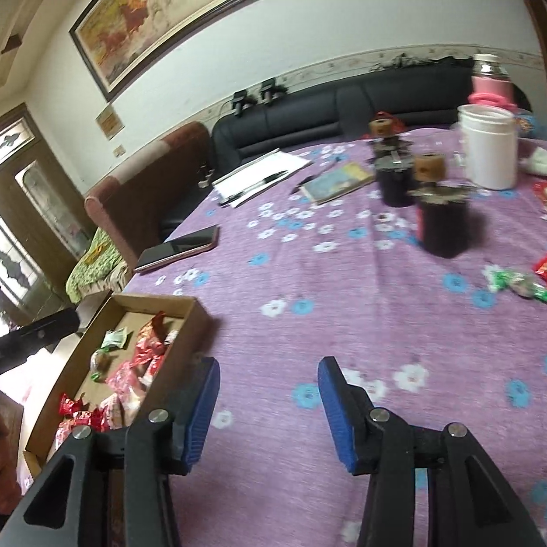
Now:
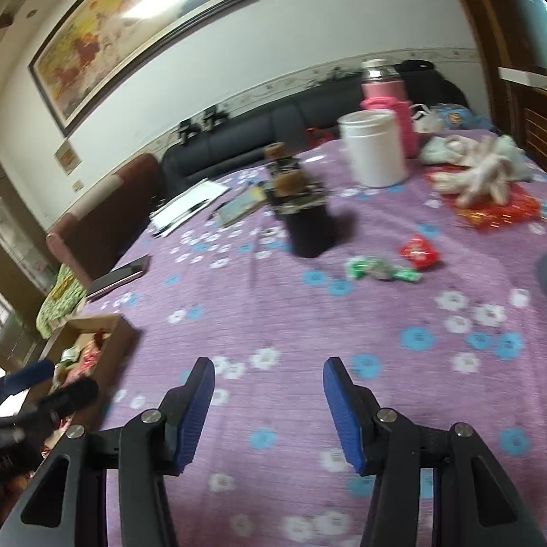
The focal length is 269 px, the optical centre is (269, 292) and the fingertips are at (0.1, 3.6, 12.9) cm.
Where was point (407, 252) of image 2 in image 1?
[543, 270]
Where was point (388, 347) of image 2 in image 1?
[535, 373]
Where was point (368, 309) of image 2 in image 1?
[513, 328]
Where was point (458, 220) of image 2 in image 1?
out of view
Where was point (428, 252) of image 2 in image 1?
out of view
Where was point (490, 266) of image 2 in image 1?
out of view
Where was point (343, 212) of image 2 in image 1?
[472, 211]
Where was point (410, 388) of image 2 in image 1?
out of view
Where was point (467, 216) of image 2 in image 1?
out of view
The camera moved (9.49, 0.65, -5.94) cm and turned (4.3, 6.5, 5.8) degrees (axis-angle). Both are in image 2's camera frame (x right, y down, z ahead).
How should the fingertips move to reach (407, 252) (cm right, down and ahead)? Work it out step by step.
In image 1: (543, 270)
Lens distortion: too large to triangulate
Depth ≈ 23.8 cm
Right of the camera ≈ 13.6 cm
Down from the camera ≈ -4.0 cm
Offset = (right, down, depth) − fingertips = (13.6, -4.0, 23.8) − (0.1, 3.6, 12.9) = (13.5, -7.6, 10.9) cm
Between the fingers? no
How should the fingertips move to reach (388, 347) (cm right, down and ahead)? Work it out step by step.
In image 1: (535, 373)
Lens distortion: too large to triangulate
Depth ≈ 19.3 cm
Right of the camera ≈ 9.3 cm
Down from the camera ≈ 4.3 cm
Offset = (right, down, depth) − fingertips = (9.3, 4.3, 19.3) − (0.1, 3.6, 12.9) = (9.2, 0.7, 6.4) cm
Between the fingers? no
